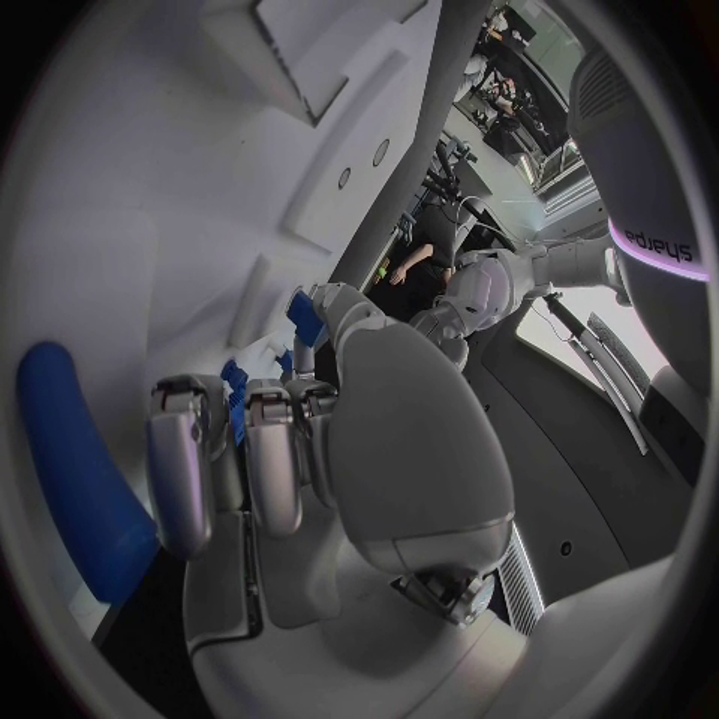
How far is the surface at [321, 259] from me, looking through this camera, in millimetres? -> Close to 174 mm.
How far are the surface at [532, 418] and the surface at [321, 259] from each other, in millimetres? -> approx 2080 mm
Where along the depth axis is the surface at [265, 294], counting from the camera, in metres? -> I'd say 0.108 m.
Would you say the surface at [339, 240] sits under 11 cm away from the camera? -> nope
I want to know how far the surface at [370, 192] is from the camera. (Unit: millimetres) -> Around 168 mm.
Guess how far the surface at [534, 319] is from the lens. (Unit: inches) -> Estimated at 71.2 in.
